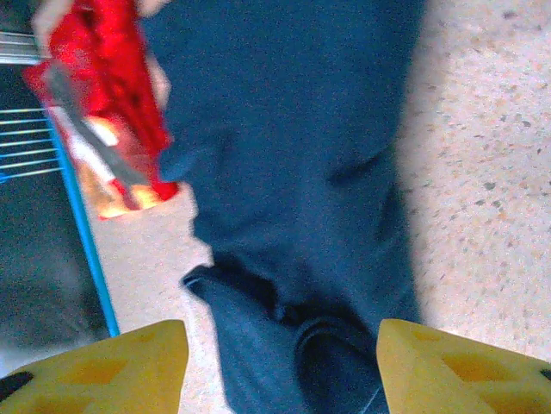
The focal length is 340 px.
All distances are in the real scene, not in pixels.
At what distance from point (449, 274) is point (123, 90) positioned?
0.307 meters

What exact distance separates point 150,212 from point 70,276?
392mm

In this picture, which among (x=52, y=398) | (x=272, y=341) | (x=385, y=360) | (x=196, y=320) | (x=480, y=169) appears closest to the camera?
(x=52, y=398)

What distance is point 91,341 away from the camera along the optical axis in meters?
0.703

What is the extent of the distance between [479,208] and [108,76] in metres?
0.313

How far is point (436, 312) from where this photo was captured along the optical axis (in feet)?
0.613

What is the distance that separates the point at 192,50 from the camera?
0.243 metres

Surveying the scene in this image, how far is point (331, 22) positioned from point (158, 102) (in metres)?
0.209

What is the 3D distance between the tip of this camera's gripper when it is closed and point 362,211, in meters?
0.094

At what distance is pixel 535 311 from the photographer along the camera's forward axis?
6.06 inches

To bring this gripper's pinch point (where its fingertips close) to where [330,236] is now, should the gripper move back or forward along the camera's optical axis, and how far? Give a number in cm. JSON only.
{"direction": "forward", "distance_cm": 8.4}

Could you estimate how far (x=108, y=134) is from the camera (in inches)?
12.40

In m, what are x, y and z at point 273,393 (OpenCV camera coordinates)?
(-0.003, 0.140, 0.256)

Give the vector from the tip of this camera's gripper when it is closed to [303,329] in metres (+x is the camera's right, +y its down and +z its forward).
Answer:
(0.015, 0.041, 0.119)

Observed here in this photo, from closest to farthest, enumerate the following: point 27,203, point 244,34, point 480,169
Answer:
1. point 480,169
2. point 244,34
3. point 27,203

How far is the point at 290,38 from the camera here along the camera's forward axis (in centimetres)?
18.9

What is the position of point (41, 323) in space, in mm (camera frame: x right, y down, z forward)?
(-449, 214, 636)

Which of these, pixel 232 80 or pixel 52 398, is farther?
pixel 232 80

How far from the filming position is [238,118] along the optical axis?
0.761 ft

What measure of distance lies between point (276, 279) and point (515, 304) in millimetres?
136

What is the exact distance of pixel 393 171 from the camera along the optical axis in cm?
17.8

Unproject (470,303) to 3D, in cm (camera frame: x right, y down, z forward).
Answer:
(10.0, 4.8, 17.3)

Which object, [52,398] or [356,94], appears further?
[356,94]

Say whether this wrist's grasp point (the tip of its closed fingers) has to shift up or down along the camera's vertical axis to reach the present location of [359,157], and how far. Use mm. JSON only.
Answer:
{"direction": "up", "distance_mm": 61}

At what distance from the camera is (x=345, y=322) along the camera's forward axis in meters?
0.203

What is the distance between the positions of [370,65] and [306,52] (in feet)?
0.140

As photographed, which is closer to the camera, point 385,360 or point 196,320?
point 385,360
